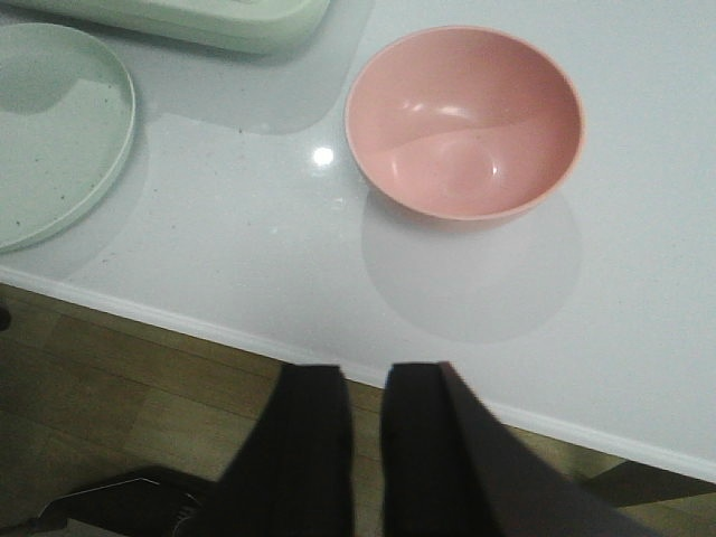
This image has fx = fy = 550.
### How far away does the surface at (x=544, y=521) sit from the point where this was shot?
0.064 meters

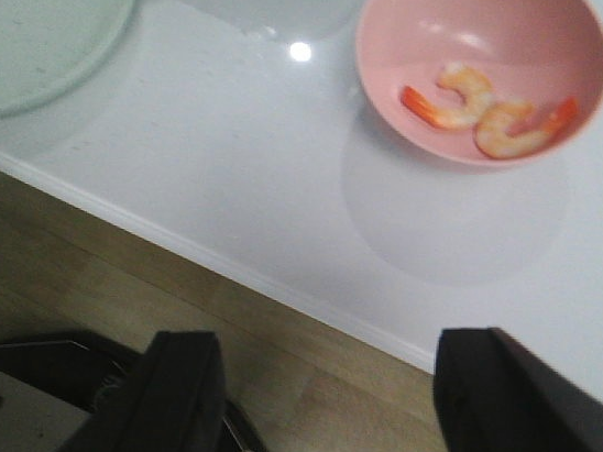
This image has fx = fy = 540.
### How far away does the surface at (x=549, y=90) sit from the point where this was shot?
0.309 meters

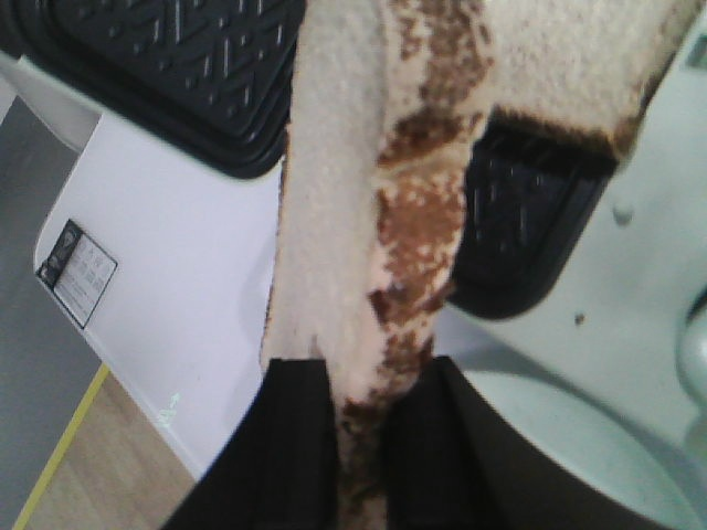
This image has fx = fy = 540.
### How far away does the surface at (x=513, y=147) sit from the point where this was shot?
0.254 meters

